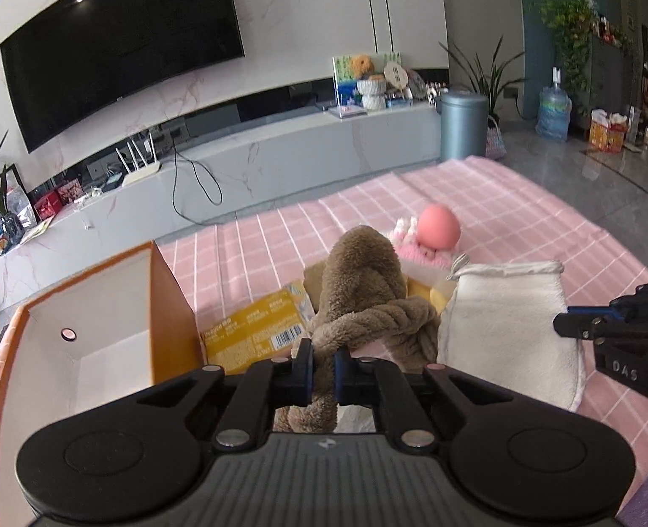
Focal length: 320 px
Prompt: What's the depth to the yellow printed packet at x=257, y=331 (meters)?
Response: 0.301m

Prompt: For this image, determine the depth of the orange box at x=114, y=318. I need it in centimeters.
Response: 32.5cm

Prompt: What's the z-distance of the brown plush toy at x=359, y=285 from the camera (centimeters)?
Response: 15.5cm

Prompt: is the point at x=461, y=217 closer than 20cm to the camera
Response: no

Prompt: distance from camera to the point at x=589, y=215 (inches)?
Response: 43.4in

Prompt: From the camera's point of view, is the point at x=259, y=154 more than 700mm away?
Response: yes

